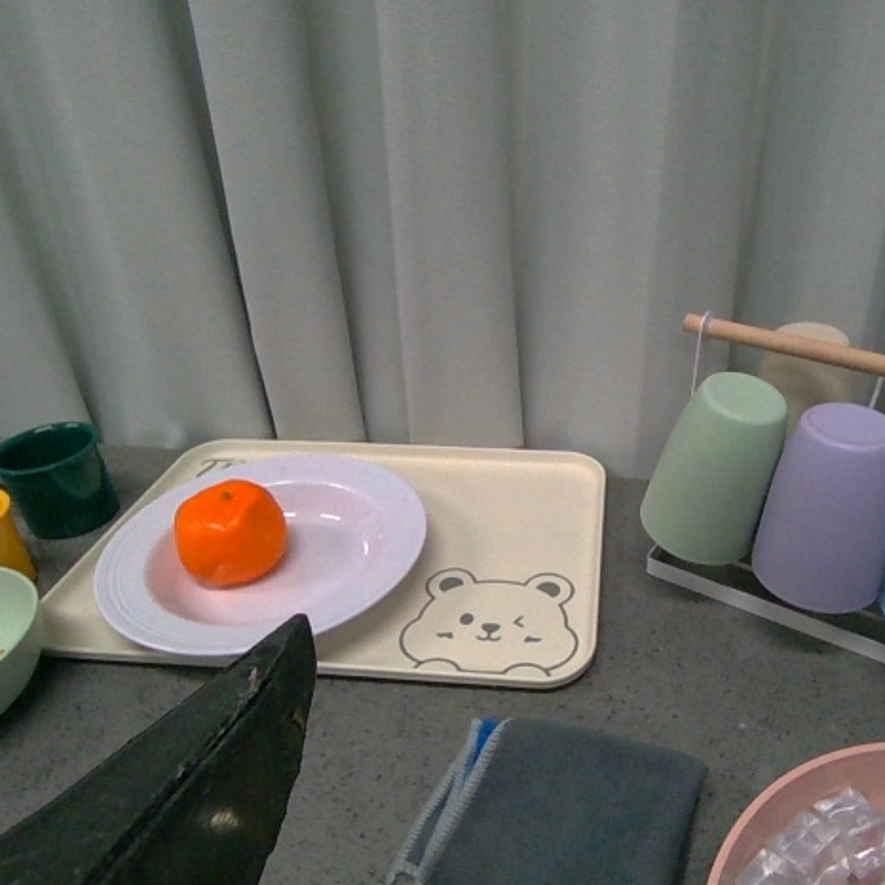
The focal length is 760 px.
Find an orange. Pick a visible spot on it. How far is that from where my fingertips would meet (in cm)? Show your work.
Where the fingertips would meet: at (606, 634), depth: about 10.0 cm
Orange: at (230, 534), depth: about 51.1 cm
Forward = object depth - fingertip depth = 51.1 - 10.0 = 41.1 cm
Right of the fingertips: about -22.3 cm
Down from the fingertips: about 2.5 cm
Straight-line distance = sqrt(forward^2 + right^2 + down^2) = sqrt(41.1^2 + (-22.3)^2 + 2.5^2) = 46.8 cm
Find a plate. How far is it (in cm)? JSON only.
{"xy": [348, 553], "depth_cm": 57.6}
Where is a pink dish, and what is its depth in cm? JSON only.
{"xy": [832, 847], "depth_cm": 29.2}
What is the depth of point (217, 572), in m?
0.519
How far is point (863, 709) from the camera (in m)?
0.448
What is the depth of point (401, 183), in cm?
54.3
